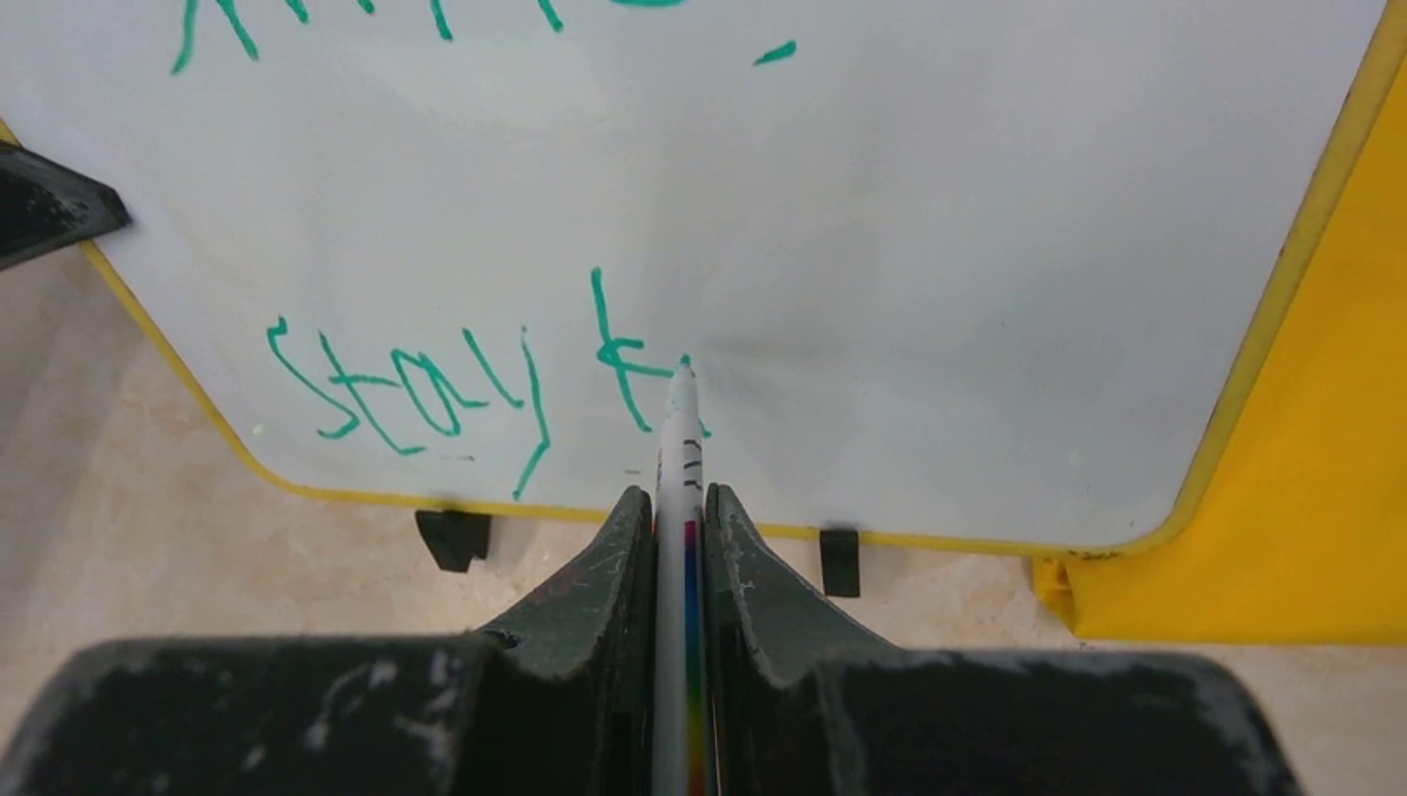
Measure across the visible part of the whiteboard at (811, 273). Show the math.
True span: about 34.9 cm
Edges: (116, 273), (1270, 273)
Apparent span = 1270 - 116 = 1154 px
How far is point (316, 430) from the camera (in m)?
0.285
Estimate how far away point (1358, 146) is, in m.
0.146
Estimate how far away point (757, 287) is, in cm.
20.0
